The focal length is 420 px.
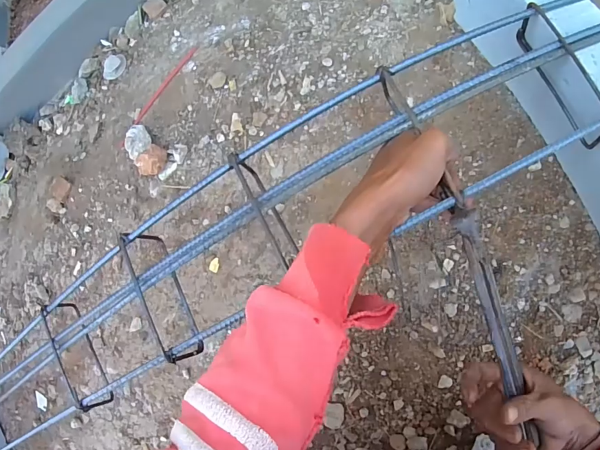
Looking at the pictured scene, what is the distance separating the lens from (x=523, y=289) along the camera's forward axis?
1.619 feet

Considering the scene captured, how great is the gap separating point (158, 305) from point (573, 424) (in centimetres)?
63.2

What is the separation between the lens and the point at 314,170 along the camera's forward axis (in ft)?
1.219

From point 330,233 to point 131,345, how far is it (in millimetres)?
562

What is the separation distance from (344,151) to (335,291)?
0.134 meters

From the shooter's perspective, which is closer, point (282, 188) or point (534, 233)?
point (282, 188)

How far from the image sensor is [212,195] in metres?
0.686

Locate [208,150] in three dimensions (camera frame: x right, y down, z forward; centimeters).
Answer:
(-15.4, -12.8, 69.8)

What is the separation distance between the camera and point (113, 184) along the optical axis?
766 millimetres

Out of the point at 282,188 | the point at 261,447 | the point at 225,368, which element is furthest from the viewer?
the point at 282,188

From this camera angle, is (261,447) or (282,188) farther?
(282,188)

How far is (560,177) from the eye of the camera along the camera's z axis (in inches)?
19.55

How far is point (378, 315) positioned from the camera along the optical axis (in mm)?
321

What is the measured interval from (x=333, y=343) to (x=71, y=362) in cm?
68.8

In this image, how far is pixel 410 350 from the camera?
21.01 inches

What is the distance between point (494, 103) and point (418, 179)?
0.320 metres

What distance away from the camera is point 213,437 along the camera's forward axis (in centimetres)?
23.0

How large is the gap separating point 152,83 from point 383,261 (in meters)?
0.570

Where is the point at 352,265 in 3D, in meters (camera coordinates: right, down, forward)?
(0.037, 0.029, 0.300)

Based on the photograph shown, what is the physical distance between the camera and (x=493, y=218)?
52.1 centimetres

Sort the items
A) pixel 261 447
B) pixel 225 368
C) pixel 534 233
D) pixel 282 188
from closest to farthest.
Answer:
pixel 261 447 → pixel 225 368 → pixel 282 188 → pixel 534 233

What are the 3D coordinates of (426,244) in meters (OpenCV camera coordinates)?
(0.170, 0.024, 0.553)
